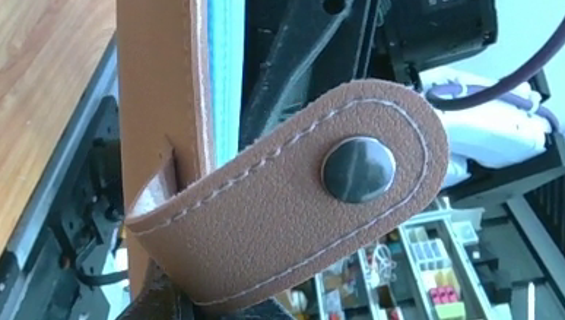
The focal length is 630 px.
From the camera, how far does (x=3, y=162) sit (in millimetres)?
358

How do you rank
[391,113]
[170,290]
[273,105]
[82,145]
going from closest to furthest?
[391,113]
[170,290]
[273,105]
[82,145]

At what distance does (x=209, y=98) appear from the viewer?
0.110 metres

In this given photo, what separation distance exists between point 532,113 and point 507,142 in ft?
0.124

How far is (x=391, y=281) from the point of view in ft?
16.629

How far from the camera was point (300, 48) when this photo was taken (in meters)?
0.210

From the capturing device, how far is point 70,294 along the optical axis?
0.405m

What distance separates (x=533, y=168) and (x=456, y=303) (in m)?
4.464

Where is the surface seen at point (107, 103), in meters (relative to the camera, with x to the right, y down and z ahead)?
(-0.156, -0.051, 0.550)

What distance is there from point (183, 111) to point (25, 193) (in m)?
0.308

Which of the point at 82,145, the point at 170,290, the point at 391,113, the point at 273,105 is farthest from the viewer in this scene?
the point at 82,145

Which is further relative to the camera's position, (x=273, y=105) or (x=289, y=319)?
(x=273, y=105)

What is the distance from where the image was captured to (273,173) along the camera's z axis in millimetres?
84

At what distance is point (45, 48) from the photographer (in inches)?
17.84

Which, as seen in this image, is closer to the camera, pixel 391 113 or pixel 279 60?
pixel 391 113

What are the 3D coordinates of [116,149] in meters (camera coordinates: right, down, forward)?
(-0.130, -0.008, 0.480)

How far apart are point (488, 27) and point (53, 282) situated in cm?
29.4

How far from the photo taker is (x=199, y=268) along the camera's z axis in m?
0.090

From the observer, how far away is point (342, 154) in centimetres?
8.3

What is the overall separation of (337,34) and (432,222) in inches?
202.44

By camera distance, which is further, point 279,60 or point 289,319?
point 279,60

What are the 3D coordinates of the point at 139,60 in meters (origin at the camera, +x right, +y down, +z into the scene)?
(-0.027, -0.018, 0.115)

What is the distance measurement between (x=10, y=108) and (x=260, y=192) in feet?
1.119
